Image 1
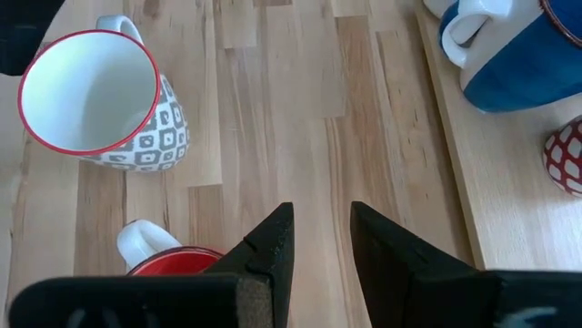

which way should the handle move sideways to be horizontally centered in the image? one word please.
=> right
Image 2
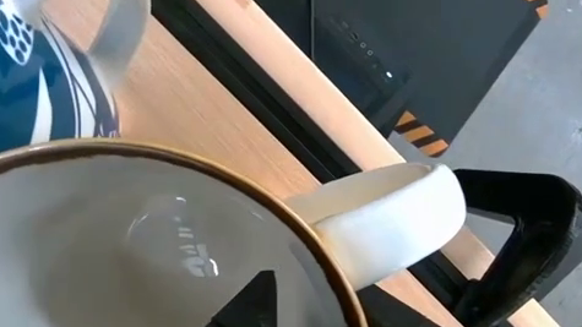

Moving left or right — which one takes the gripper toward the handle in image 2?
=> right
